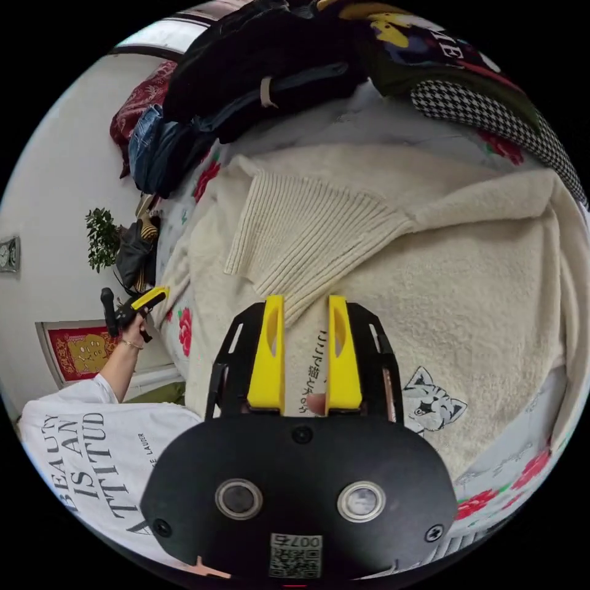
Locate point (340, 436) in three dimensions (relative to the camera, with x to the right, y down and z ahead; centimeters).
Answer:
(1.4, 4.2, 4.2)

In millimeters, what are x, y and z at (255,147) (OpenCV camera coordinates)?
(-77, -303, 257)

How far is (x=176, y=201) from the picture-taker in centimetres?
47.5

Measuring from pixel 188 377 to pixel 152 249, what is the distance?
0.534 meters

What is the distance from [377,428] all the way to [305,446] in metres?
0.023

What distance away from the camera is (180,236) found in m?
0.413

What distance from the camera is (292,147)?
205 millimetres

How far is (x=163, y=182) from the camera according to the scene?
16.22 inches

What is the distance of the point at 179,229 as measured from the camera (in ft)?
1.395

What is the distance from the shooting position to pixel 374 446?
1.49 inches

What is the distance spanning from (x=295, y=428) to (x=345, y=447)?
17 mm

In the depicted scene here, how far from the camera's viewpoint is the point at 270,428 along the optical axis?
4.6cm

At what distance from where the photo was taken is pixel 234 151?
297 mm

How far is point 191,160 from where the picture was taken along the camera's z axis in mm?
411

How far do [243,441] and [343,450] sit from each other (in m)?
0.030

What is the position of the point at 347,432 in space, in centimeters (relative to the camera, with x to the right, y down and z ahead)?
(1.6, 4.1, 4.3)
